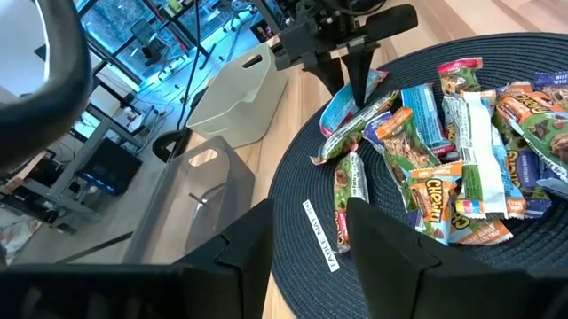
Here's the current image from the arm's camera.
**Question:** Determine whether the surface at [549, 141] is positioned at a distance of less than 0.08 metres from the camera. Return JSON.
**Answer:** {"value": false}

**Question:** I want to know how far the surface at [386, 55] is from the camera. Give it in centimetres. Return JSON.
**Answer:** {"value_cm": 44.3}

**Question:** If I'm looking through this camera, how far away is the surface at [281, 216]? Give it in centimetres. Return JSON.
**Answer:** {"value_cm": 36.0}

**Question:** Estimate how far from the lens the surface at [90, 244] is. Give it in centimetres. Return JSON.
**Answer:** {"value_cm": 295.7}

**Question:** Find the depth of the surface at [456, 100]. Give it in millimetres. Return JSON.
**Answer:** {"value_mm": 264}

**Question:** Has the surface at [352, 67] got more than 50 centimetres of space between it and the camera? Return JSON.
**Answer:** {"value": false}

